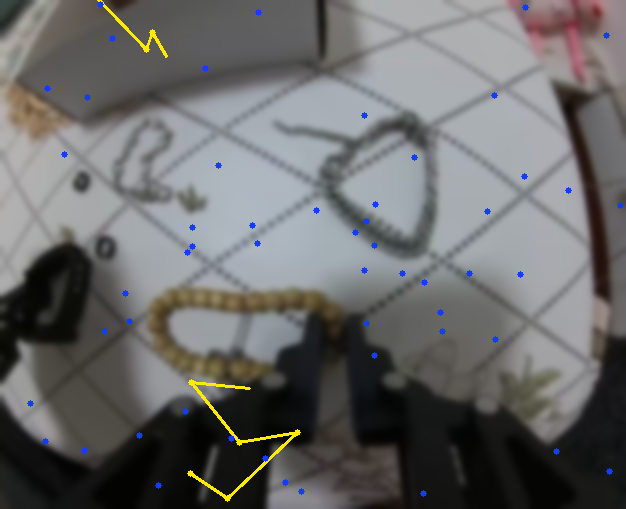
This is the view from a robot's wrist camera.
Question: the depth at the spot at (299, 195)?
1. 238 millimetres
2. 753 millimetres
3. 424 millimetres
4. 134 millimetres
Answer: 4

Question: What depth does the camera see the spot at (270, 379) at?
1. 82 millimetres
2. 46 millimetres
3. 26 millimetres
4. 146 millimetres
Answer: 1

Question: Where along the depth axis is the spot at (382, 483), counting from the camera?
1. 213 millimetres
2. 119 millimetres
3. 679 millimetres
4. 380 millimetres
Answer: 2

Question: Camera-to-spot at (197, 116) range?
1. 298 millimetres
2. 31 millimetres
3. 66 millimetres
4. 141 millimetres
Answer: 4

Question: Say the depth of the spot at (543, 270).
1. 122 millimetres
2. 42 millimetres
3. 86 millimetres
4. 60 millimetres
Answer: 1

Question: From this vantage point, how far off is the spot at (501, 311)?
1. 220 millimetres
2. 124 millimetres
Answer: 2

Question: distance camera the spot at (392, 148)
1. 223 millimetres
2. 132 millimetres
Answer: 2

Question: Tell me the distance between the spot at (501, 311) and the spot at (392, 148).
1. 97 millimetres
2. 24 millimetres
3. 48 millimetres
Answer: 1

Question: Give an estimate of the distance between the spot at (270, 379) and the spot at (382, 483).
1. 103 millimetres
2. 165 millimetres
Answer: 1

